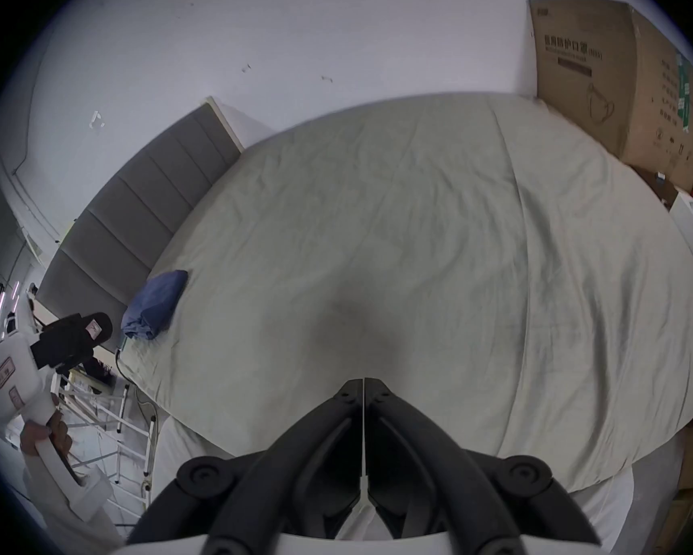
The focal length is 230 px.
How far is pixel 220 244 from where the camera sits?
1.565ft

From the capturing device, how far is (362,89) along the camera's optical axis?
0.774 m

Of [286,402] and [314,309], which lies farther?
[314,309]

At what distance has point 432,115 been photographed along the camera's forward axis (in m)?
0.539

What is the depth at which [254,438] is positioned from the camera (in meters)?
0.209

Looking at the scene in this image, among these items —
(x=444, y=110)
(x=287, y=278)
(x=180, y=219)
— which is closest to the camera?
(x=287, y=278)

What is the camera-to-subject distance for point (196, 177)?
803 millimetres

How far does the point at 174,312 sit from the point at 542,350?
0.617 meters

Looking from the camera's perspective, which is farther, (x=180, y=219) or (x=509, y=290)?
(x=180, y=219)

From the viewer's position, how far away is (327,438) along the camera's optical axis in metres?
0.059

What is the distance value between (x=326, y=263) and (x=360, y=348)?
0.137m

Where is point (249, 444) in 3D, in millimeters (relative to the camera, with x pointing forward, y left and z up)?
(206, 118, -193)

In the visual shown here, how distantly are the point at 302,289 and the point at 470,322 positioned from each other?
215 millimetres

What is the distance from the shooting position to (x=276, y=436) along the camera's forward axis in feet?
0.671

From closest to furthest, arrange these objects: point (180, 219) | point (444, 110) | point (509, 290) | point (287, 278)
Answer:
point (509, 290)
point (287, 278)
point (444, 110)
point (180, 219)

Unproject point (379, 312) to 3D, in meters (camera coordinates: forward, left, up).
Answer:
(0.252, -0.036, -0.039)

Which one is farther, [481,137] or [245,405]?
[481,137]

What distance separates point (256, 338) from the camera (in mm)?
289

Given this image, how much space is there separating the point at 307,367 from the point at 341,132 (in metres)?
0.687

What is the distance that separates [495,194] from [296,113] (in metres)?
1.015

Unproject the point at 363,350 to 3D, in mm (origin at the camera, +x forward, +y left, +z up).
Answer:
(233, -17, -77)

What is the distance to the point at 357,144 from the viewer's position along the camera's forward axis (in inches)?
21.19

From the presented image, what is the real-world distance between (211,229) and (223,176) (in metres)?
0.496
